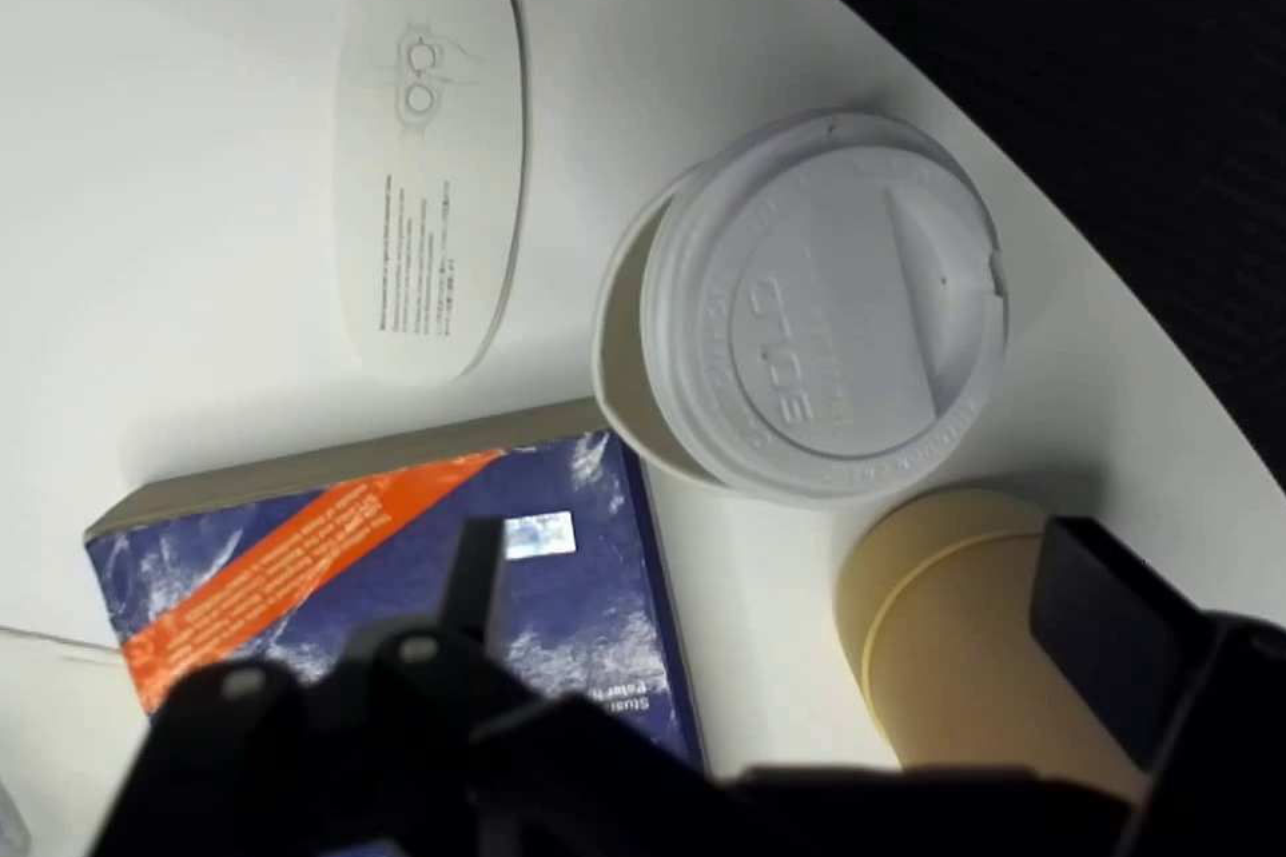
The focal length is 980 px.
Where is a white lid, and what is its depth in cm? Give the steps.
Position in the image: (829, 313)
Edge pixels: (791, 121), (850, 497)
Size in the image = √((850 − 791)² + (497 − 121)²) = 381 px
True size ≈ 8.4 cm
Distance = focal length × true size / size in the image = 980 × 8.4 / 381 = 21.6 cm
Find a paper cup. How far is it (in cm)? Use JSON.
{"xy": [626, 339], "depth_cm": 23.4}
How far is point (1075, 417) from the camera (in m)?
0.354
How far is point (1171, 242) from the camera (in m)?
1.149
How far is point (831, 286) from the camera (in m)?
0.213
